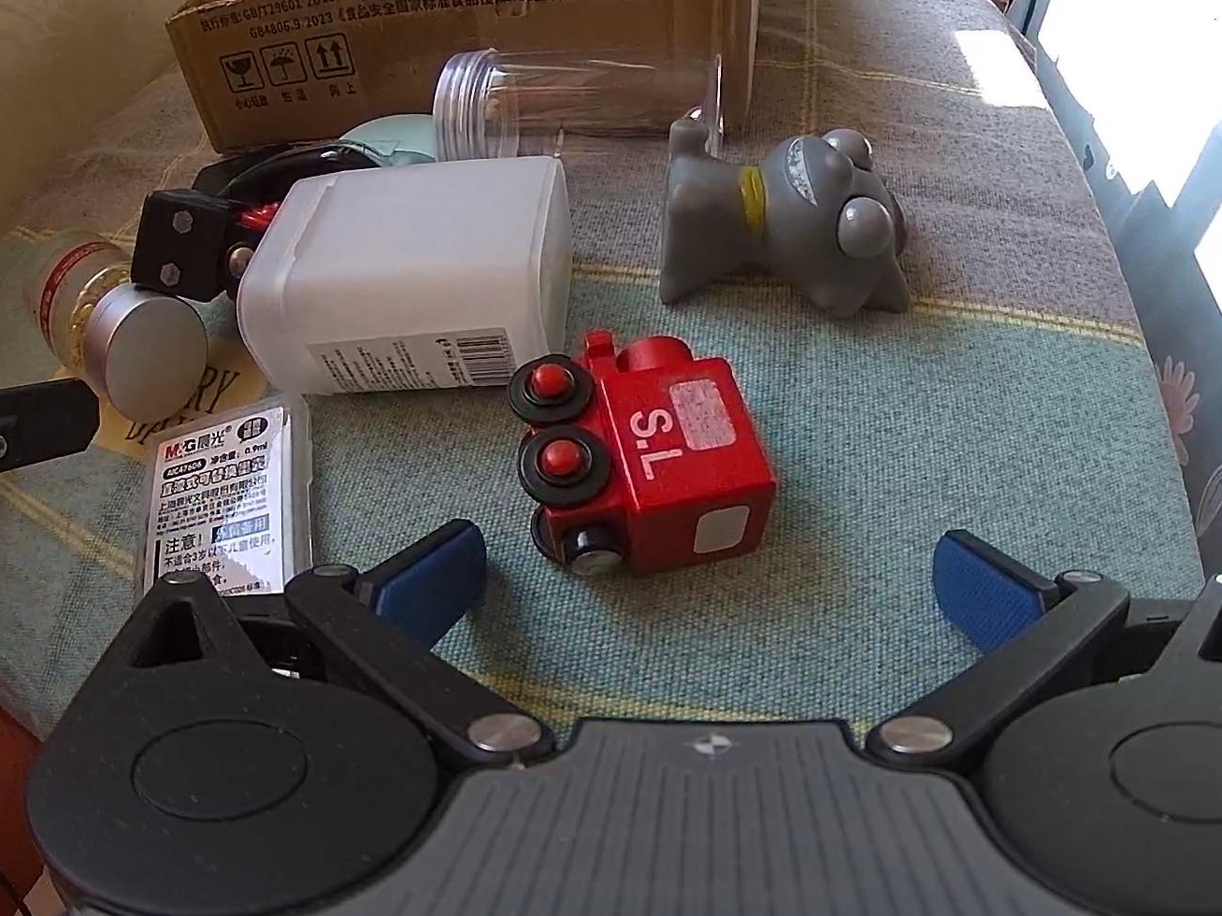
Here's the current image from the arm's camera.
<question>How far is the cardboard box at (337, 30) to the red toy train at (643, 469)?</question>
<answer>Approx. 21.2 cm.</answer>
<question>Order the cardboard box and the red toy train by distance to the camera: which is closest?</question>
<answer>The red toy train.</answer>
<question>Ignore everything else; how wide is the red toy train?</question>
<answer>Approx. 4.8 cm.</answer>
